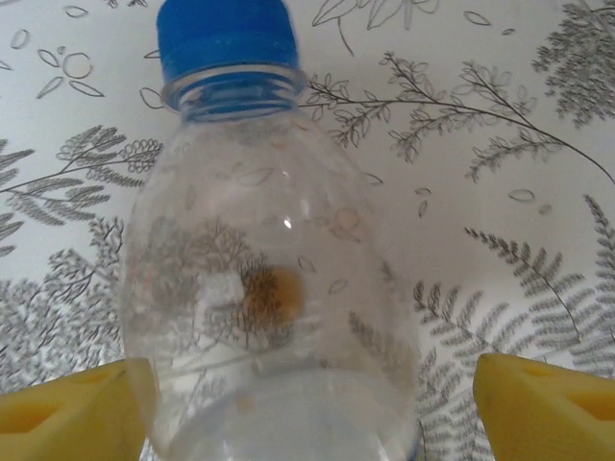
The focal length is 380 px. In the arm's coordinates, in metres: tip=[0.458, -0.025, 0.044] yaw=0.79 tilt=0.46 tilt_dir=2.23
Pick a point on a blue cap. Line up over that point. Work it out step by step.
Blue cap: pixel (226, 34)
Where the gripper would land: (308, 343)
Offset right in the image ≈ -0.022 m
Offset up in the image ≈ 0.088 m
Image right, in the arm's axes = (cos(yaw), sin(yaw)) = (cos(0.79), sin(0.79)) = (0.704, 0.710)
Image up, in the arm's axes = (-sin(yaw), cos(yaw)) = (-0.710, 0.704)
Move = offset right × image right + offset up × image up = -0.022 × (0.704, 0.710) + 0.088 × (-0.710, 0.704) = (-0.078, 0.046) m
New position = tip + move = (0.458, -0.025) + (-0.078, 0.046) = (0.380, 0.021) m
Length of the move = √((-0.078)² + 0.046²) = 0.091 m
Lined up already (within 0.02 m)? 0.091 ≥ 0.02, so no
